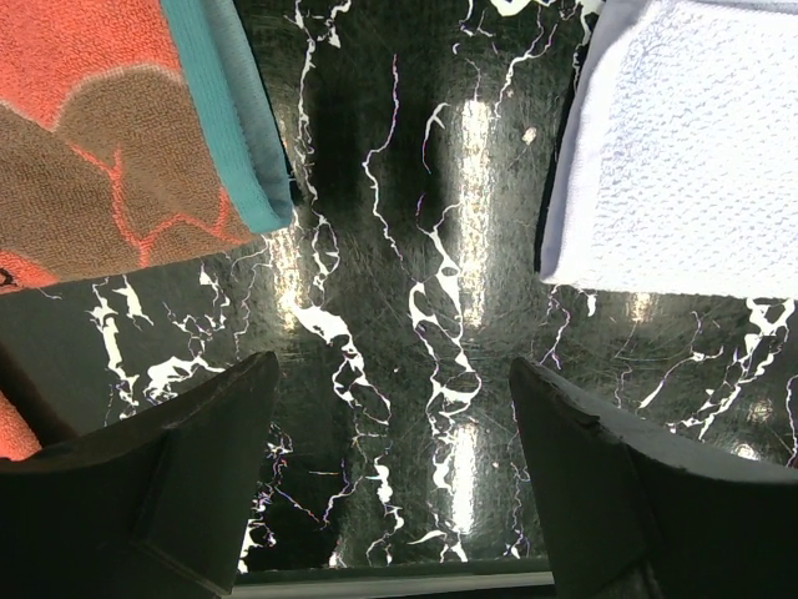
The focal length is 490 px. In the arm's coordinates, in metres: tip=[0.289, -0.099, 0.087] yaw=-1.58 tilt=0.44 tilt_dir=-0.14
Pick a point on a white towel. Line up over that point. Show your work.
White towel: at (675, 199)
Spot straight below the gripper: (386, 275)
Gap right in the image ≈ 0.115 m
Gap up in the image ≈ 0.039 m
Image right, in the arm's axes = (cos(yaw), sin(yaw)) = (cos(-1.58), sin(-1.58)) = (-0.009, -1.000)
Image up, in the arm's axes = (-sin(yaw), cos(yaw)) = (1.000, -0.009)
Move = gap right × image right + gap up × image up = 0.115 × (-0.009, -1.000) + 0.039 × (1.000, -0.009) = (0.038, -0.115) m
Goal = tip + move = (0.289, -0.099) + (0.038, -0.115) = (0.327, -0.214) m
Length of the move = √(0.038² + (-0.115)²) = 0.121 m
Lined up before moving (within 0.02 m)? 0.121 ≥ 0.02, so no
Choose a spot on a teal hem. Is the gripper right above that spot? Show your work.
Teal hem: at (220, 69)
Spot straight below the gripper: (386, 275)
Gap right in the image ≈ -0.057 m
Gap up in the image ≈ 0.082 m
Image right, in the arm's axes = (cos(yaw), sin(yaw)) = (cos(-1.58), sin(-1.58)) = (-0.009, -1.000)
Image up, in the arm's axes = (-sin(yaw), cos(yaw)) = (1.000, -0.009)
Move = gap right × image right + gap up × image up = -0.057 × (-0.009, -1.000) + 0.082 × (1.000, -0.009) = (0.083, 0.056) m
Goal = tip + move = (0.289, -0.099) + (0.083, 0.056) = (0.372, -0.043) m
Length of the move = √(0.083² + 0.056²) = 0.100 m
Lined up (within 0.02 m)? 0.100 ≥ 0.02, so no
